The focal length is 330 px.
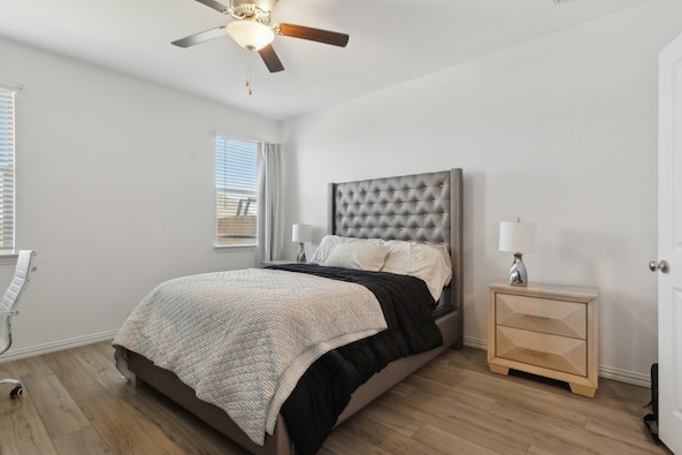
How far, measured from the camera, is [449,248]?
3.24m

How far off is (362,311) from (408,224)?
166 cm

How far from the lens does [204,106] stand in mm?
4210

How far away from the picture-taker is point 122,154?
352 centimetres

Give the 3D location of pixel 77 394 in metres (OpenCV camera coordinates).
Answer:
(-1.80, 1.14, 2.27)

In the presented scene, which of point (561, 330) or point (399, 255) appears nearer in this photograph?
point (561, 330)

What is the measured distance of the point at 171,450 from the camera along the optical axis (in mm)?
1706

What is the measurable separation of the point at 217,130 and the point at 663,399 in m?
4.72

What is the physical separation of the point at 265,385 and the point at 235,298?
560 mm

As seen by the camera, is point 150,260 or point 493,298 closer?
point 493,298

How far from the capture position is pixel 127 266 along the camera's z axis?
140 inches

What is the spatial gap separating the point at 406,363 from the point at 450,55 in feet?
9.08

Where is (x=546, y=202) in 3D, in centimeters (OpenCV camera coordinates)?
(174, -21, 284)

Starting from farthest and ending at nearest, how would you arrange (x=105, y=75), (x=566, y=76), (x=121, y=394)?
1. (x=105, y=75)
2. (x=566, y=76)
3. (x=121, y=394)

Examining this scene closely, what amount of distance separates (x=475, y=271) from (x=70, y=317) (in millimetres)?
3920

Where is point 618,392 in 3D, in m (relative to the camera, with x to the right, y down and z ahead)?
(1.93, 1.15, 2.35)

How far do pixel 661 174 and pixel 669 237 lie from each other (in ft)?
1.15

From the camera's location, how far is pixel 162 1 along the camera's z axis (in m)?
2.37

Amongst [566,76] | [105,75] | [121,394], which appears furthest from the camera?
[105,75]

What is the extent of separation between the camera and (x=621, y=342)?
252 cm

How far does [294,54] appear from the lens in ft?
10.2

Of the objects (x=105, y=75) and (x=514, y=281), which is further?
(x=105, y=75)

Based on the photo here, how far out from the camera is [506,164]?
10.0ft
